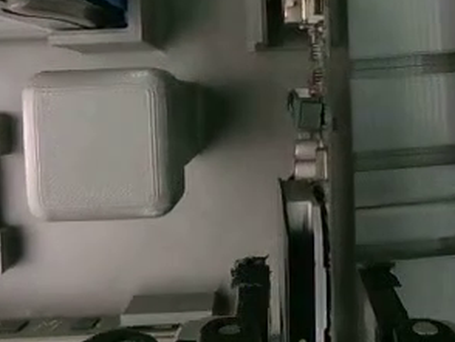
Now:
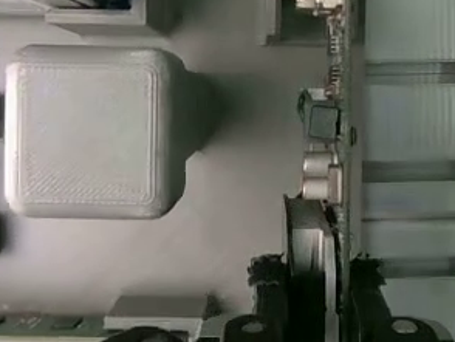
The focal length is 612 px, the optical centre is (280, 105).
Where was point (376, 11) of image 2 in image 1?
[358, 10]
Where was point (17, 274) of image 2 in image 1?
[36, 280]
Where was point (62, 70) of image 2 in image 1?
[72, 93]
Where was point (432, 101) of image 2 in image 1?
[415, 92]
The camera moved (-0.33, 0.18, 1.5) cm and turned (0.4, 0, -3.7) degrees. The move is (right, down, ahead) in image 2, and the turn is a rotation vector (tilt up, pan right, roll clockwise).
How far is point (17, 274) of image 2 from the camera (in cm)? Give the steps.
In image 1: (36, 280)
Lens distortion: small
With the camera's turn undone = (36, 280) rotated by (-0.4, 0, 3.7) degrees = (25, 268)
Disparity in x = 25 - 17 = 8 px, too small to triangulate
Depth by eye: about 23.7 cm
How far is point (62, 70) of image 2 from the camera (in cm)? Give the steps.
In image 1: (72, 93)
Lens distortion: small
With the camera's turn undone = (72, 93) rotated by (-0.4, 0, 3.7) degrees = (73, 84)
Disparity in y = 84 - 70 = 14 px
Pixels from centre = 84 - 105 = -21 px
Depth = (focal length * move down - pixels from centre * move ahead) / disparity = (612 * 0.18 - (-21) * 1.5) / 14 = (110.16 - (-31.5)) / 14 = 141.66 / 14 = 10.1 cm
